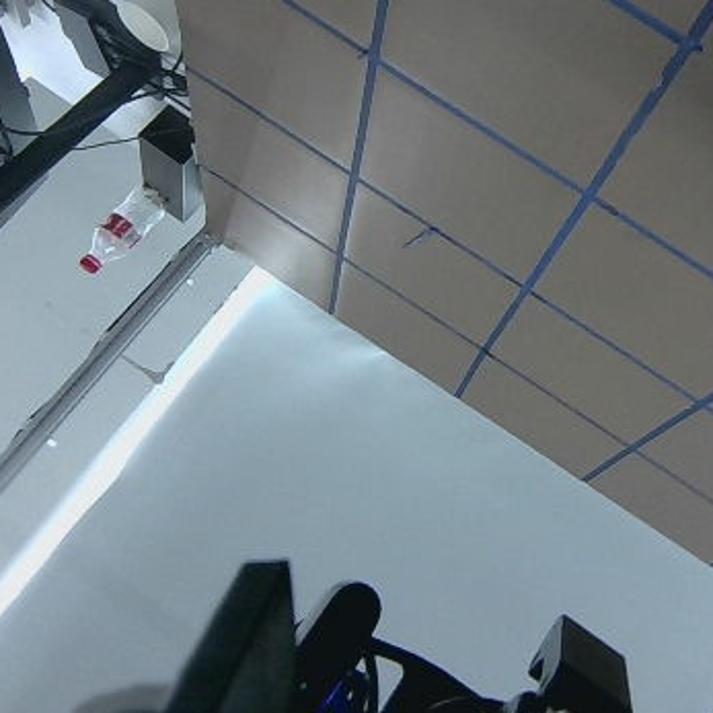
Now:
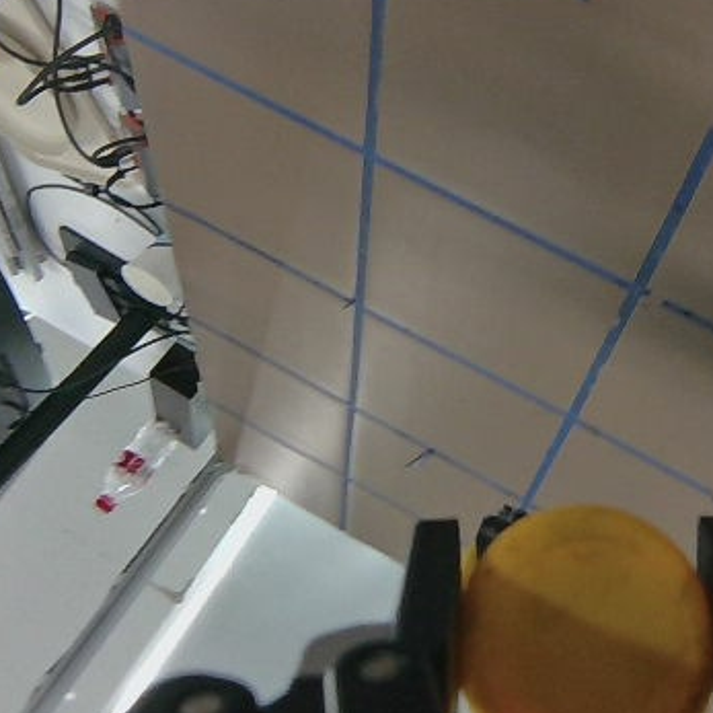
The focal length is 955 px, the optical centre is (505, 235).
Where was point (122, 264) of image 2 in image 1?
[116, 7]
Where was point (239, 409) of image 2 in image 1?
[233, 176]
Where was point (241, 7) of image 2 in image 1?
out of view
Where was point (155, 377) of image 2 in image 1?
[145, 138]
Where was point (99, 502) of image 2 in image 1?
[84, 261]
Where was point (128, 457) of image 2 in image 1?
[115, 220]
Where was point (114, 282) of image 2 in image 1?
[105, 31]
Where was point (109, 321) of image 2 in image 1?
[99, 75]
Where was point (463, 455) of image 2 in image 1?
[466, 234]
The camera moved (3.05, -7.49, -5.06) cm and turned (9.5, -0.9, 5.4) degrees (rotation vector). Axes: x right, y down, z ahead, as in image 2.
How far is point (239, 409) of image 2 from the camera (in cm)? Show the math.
Match in image 1: (233, 176)
Lens distortion: small
Without the rotation = (233, 176) rotated by (-9.5, 0.9, -5.4) degrees = (251, 360)
Disparity in y = 360 − 409 = -49 px
Pixels from centre = 360 − 235 = 125 px
Depth = (focal length × move down − pixels from centre × move ahead) ÷ disparity = (955 × (-7.49) − 125 × (-5.06)) ÷ (-49) = (-7152.95 − (-632.5)) ÷ (-49) = -6520.45 ÷ (-49) = 133.1 cm
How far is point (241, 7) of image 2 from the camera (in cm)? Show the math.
Match in image 1: out of view, so can't triangulate
Estimated depth ≈ 69.2 cm
